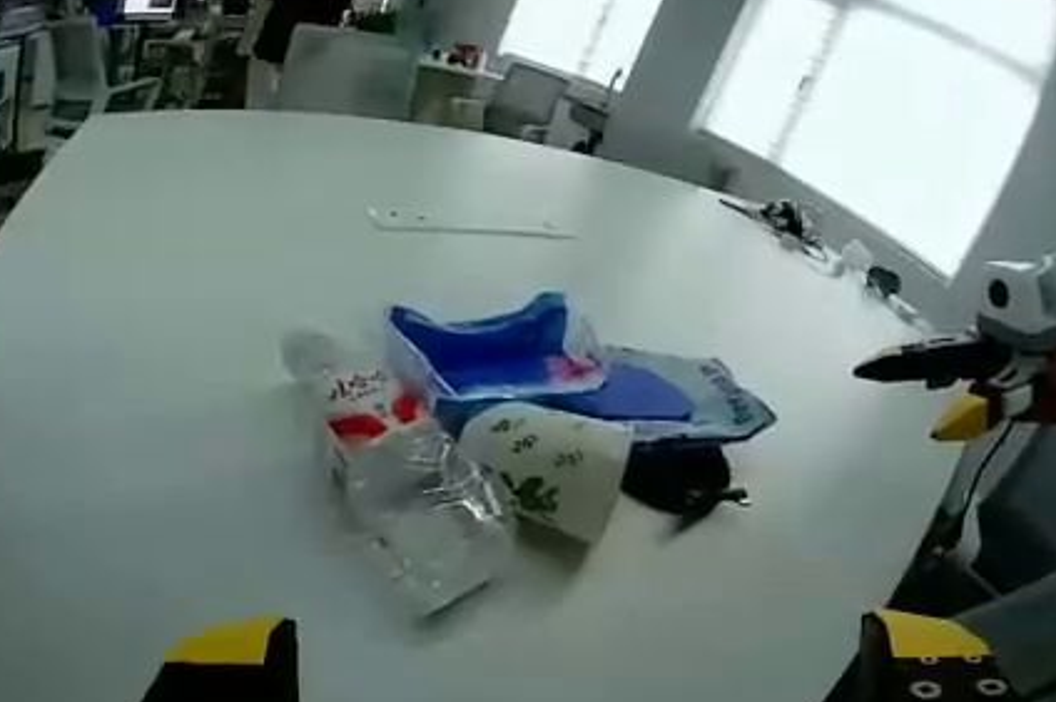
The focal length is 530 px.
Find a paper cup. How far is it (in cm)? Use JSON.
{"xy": [559, 461], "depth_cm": 24.8}
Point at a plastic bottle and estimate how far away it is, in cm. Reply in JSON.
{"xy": [427, 504], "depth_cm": 21.4}
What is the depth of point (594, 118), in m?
2.933
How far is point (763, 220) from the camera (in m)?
1.633
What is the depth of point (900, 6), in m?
1.752
